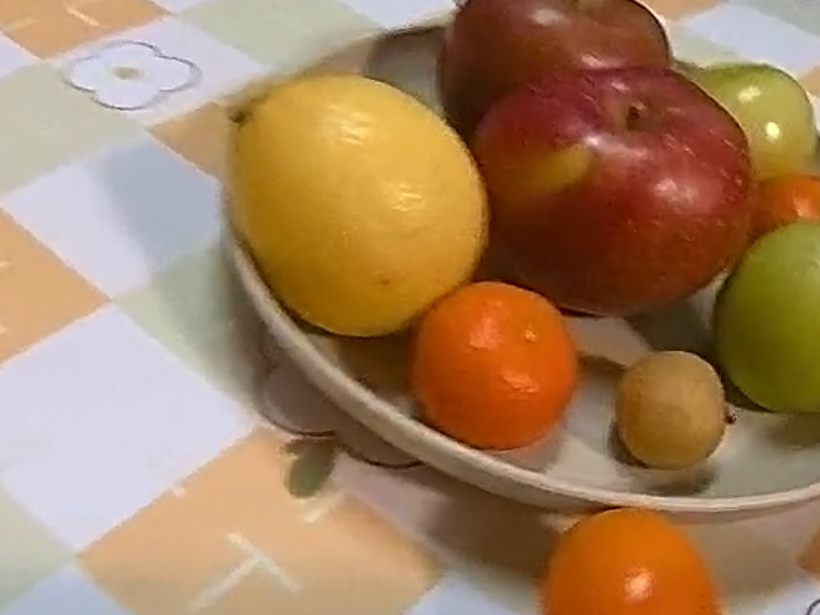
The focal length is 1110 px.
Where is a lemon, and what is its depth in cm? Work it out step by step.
Position in the image: (356, 204)
Endpoints: (271, 89), (431, 301)
Apparent size = √((431 − 271)² + (301 − 89)²) = 266 px
Actual size ≈ 5.9 cm
Depth = focal length × actual size / apparent size = 1110 × 5.9 / 266 = 24.6 cm
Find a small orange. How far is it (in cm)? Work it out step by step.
Position in the image: (496, 363)
Endpoints: (410, 365), (577, 365)
Apparent size = 577 − 410 = 167 px
Actual size ≈ 3.6 cm
Depth = focal length × actual size / apparent size = 1110 × 3.6 / 167 = 23.9 cm
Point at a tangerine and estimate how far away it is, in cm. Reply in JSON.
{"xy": [791, 190], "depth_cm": 30.0}
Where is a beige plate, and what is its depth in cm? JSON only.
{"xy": [775, 456], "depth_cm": 26.5}
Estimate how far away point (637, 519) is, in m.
0.21
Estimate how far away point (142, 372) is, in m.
0.24
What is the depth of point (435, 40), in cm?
32.9
